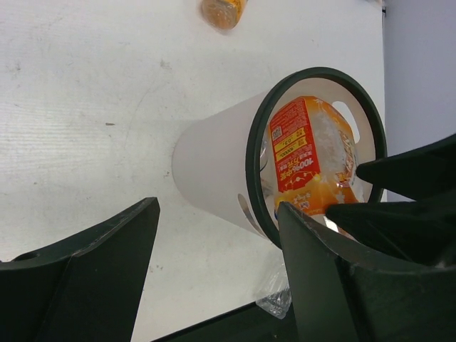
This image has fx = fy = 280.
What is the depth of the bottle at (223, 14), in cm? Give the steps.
Physical size ~ 6.5 cm
Opposite edges: (203, 14), (241, 14)
Size in the image = 241 - 203 = 38 px
Distance = focal length * physical size / size in the image = 280 * 6.5 / 38 = 47.9 cm
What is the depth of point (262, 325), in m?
0.560
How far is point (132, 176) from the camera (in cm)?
42.2
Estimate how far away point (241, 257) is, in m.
0.529
